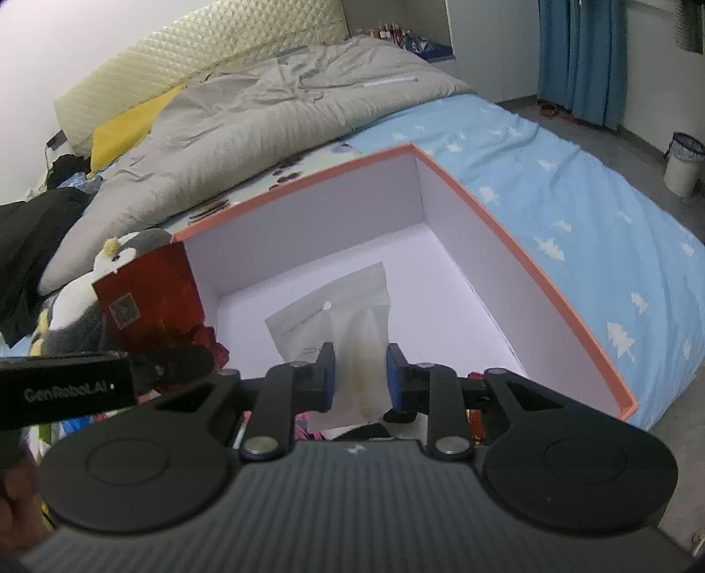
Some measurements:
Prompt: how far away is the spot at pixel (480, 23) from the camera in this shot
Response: roughly 53.0 inches

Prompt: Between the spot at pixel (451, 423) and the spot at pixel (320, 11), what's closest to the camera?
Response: the spot at pixel (451, 423)

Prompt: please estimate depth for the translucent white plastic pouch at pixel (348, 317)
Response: roughly 5.8 inches

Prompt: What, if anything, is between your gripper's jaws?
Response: The jaws are holding a translucent white plastic bag.

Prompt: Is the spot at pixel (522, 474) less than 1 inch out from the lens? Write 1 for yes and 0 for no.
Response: 0

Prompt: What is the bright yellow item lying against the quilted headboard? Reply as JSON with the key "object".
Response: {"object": "pillow or folded cloth"}

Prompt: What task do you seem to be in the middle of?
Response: Items seem to be getting sorted into or out of an open box on a bed.

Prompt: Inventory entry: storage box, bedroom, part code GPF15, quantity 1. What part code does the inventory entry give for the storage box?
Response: GPF15

